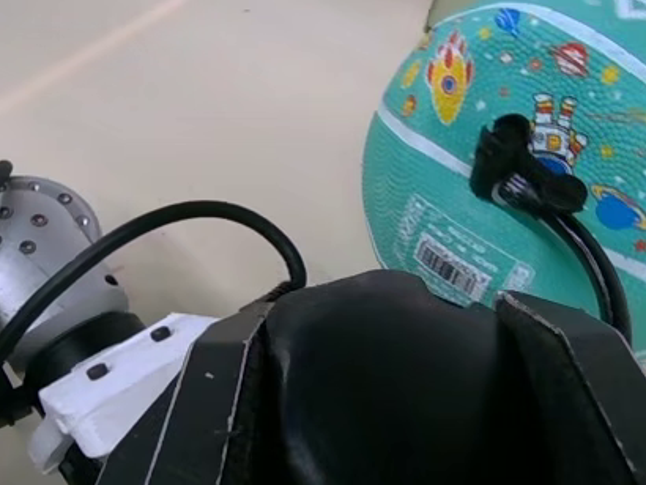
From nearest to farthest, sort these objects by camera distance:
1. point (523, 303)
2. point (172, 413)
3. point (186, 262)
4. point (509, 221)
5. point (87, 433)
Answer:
point (172, 413)
point (523, 303)
point (87, 433)
point (509, 221)
point (186, 262)

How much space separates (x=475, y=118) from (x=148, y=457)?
20.8 centimetres

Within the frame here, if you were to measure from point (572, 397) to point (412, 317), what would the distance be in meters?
0.024

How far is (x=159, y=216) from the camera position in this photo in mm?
207

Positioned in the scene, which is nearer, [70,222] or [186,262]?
[70,222]

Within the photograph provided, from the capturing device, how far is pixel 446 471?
0.071 m

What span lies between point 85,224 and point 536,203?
0.552 feet

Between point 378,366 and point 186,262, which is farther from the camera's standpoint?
point 186,262

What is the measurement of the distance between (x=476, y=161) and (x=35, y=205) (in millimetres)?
166

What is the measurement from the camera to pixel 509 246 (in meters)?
0.233

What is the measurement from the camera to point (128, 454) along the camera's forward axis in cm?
6.1

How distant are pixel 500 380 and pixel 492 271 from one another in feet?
0.530

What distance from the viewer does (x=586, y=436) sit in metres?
0.064

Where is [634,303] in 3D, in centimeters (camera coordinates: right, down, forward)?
(11.6, 2.3, 22.6)

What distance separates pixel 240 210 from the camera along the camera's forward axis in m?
0.221

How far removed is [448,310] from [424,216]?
15.8cm

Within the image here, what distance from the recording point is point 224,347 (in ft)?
0.248

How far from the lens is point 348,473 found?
0.069 meters

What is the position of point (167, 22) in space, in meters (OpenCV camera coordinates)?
(-0.145, -0.203, 0.580)

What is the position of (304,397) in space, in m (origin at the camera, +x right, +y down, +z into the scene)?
(-0.002, 0.019, 0.074)

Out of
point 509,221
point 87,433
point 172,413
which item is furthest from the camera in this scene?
point 509,221

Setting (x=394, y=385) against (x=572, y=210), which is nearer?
(x=394, y=385)

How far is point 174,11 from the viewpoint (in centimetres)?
60.0
